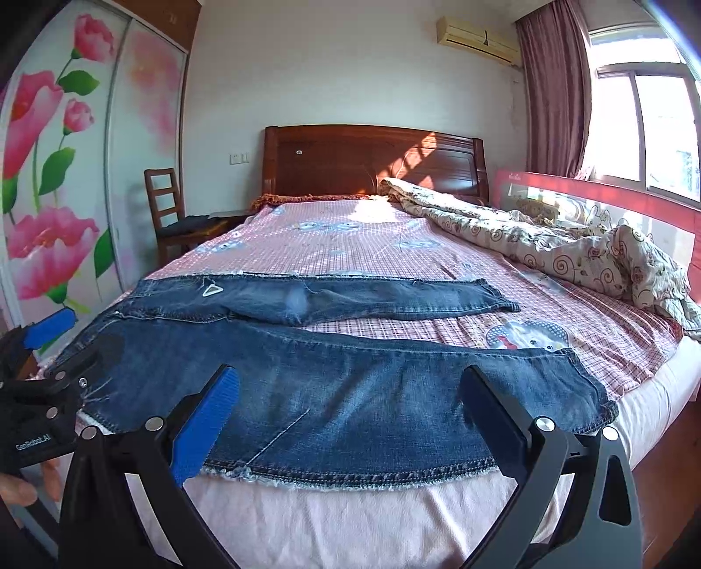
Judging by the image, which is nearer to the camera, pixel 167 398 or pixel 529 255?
pixel 167 398

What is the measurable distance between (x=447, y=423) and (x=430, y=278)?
0.40 meters

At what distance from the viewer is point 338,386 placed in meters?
0.26

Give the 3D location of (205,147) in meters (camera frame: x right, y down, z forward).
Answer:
(-1.177, -1.169, 1.724)

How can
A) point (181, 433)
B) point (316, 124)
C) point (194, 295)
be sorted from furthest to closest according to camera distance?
point (316, 124) → point (194, 295) → point (181, 433)

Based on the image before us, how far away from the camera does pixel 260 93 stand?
1.61m

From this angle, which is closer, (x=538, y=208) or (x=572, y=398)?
(x=572, y=398)

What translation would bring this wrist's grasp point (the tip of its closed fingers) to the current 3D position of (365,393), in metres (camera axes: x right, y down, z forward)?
(0.013, 0.063, 0.124)

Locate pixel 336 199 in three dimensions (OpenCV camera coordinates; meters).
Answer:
(-0.086, -0.538, 1.500)

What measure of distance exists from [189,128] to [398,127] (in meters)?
1.71

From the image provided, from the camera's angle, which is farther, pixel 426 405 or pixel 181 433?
pixel 426 405

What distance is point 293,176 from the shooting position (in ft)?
5.96

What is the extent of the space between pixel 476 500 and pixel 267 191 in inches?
78.59

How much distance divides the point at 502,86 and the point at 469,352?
8.826 ft

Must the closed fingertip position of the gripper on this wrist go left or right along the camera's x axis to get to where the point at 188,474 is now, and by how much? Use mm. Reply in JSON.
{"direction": "left", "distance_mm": 51}

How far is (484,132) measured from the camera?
1851 millimetres

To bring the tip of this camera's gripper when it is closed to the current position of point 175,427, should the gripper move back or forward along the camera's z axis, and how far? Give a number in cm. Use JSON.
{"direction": "back", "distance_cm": 6.7}

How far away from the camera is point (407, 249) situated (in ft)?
2.62

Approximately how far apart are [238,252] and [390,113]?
175.5 cm

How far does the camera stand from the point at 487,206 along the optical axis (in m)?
1.89

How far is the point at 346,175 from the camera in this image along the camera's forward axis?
6.080ft

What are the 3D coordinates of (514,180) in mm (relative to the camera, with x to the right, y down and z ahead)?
(1176, -808, 1574)

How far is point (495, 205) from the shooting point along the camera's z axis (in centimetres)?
186.5

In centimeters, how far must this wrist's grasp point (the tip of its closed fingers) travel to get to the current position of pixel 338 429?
11.7

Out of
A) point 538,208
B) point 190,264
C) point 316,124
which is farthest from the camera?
point 316,124

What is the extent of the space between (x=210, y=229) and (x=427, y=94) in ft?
6.32

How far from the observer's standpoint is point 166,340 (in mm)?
299
